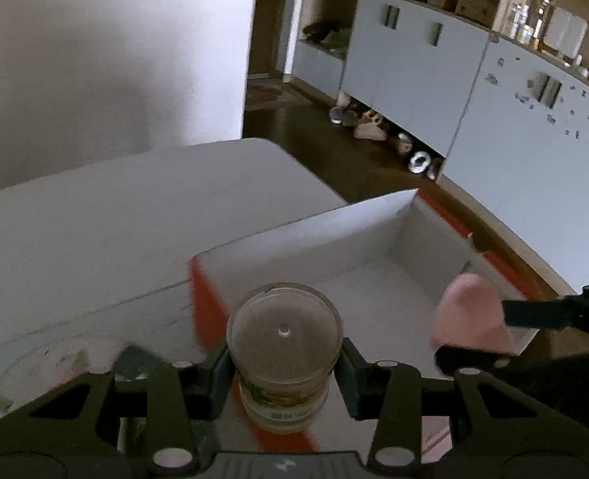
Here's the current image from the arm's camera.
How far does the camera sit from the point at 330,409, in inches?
The camera is 12 inches from the point at 330,409.
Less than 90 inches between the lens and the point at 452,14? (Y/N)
Y
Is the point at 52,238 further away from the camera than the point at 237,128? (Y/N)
N
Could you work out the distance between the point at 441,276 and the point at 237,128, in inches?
Best guess: 45 inches.
